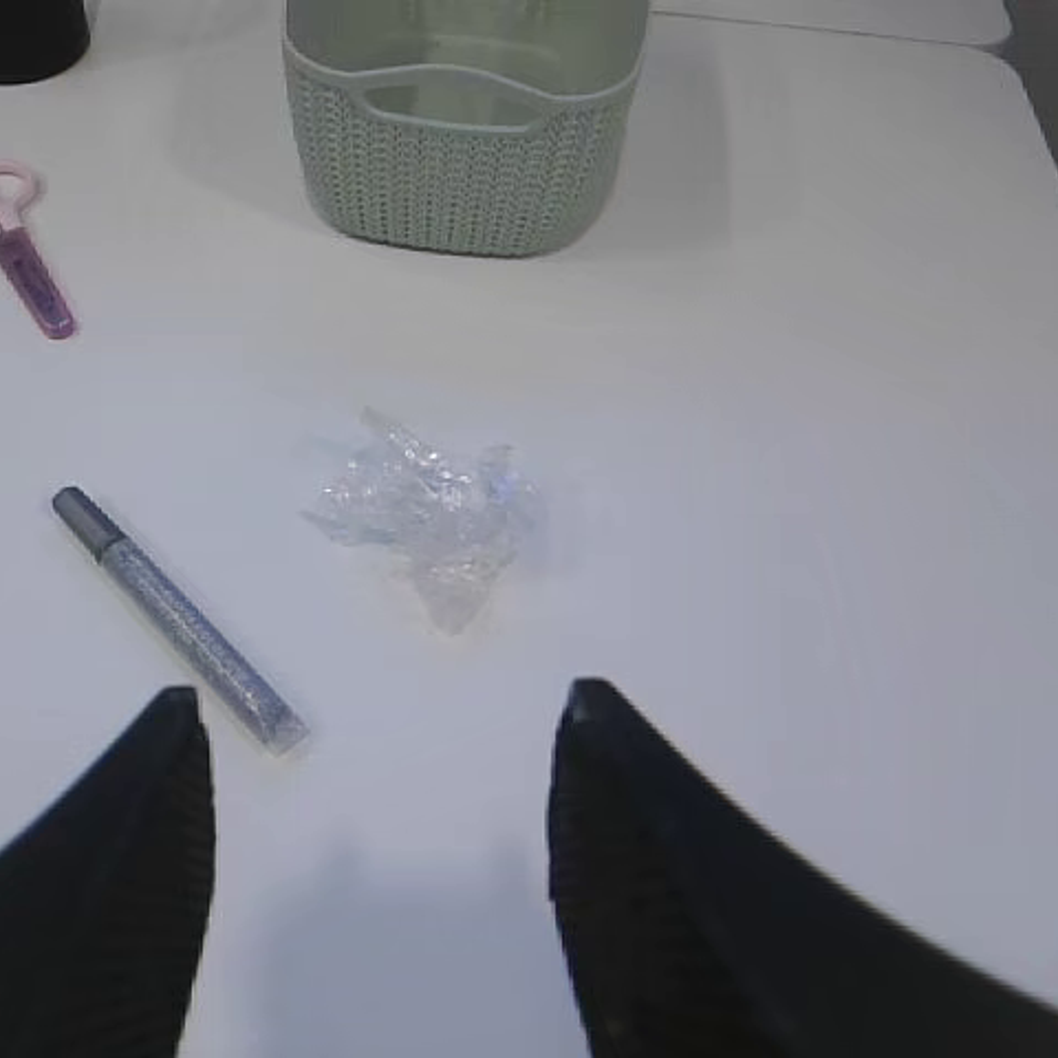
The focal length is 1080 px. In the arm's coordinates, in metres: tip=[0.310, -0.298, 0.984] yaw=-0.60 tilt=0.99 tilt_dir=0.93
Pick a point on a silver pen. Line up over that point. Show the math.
Silver pen: pixel (243, 688)
Where the gripper would land: (320, 995)
Gap right in the image ≈ -0.026 m
Gap up in the image ≈ 0.090 m
Image right, in the arm's axes = (cos(yaw), sin(yaw)) = (cos(-0.60), sin(-0.60)) = (0.825, -0.565)
Image up, in the arm's axes = (-sin(yaw), cos(yaw)) = (0.565, 0.825)
Move = gap right · image right + gap up · image up = -0.026 · (0.825, -0.565) + 0.090 · (0.565, 0.825) = (0.029, 0.089) m
New position = tip + move = (0.310, -0.298) + (0.029, 0.089) = (0.339, -0.209) m
Length of the move = √(0.029² + 0.089²) = 0.094 m
Already lined up (within 0.02 m)? 0.094 ≥ 0.02, so no
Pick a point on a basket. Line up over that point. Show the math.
Basket: pixel (459, 122)
Where the gripper would land: (320, 995)
Gap right in the image ≈ 0.054 m
Gap up in the image ≈ 0.332 m
Image right, in the arm's axes = (cos(yaw), sin(yaw)) = (cos(-0.60), sin(-0.60)) = (0.825, -0.565)
Image up, in the arm's axes = (-sin(yaw), cos(yaw)) = (0.565, 0.825)
Move = gap right · image right + gap up · image up = 0.054 · (0.825, -0.565) + 0.332 · (0.565, 0.825) = (0.232, 0.243) m
New position = tip + move = (0.310, -0.298) + (0.232, 0.243) = (0.542, -0.055) m
Length of the move = √(0.232² + 0.243²) = 0.336 m
Already lined up (within 0.02 m)? 0.336 ≥ 0.02, so no
